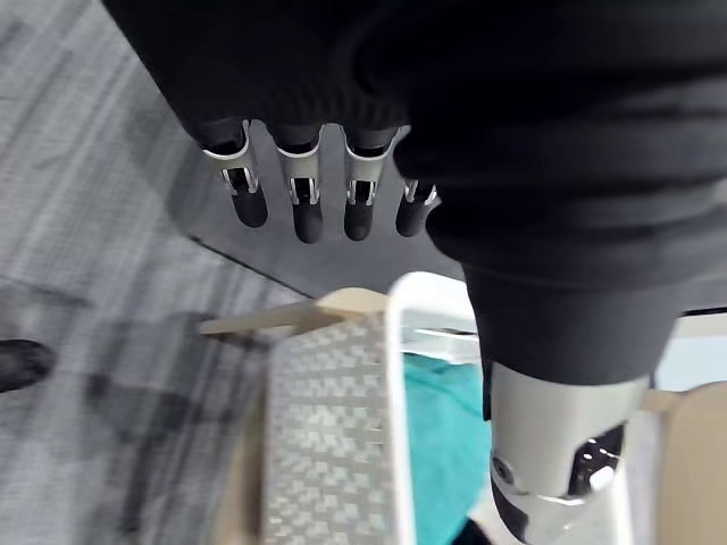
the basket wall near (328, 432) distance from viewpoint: 21 centimeters
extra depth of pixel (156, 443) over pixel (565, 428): 46 centimeters
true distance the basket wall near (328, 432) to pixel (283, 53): 20 centimeters
